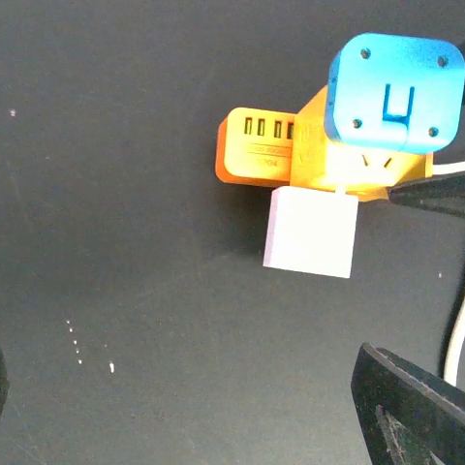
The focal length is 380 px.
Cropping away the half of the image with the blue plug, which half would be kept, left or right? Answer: left
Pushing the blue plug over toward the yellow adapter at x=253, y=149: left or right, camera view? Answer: left
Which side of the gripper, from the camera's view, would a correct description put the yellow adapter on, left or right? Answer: right
